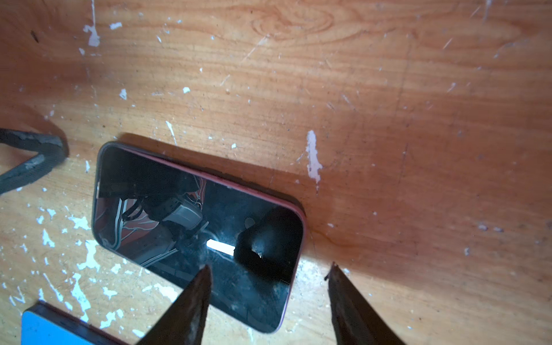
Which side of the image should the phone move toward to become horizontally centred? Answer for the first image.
Right
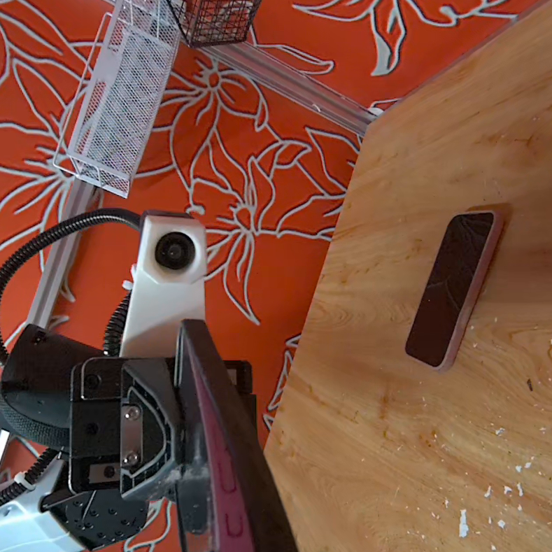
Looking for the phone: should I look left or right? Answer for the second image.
Right
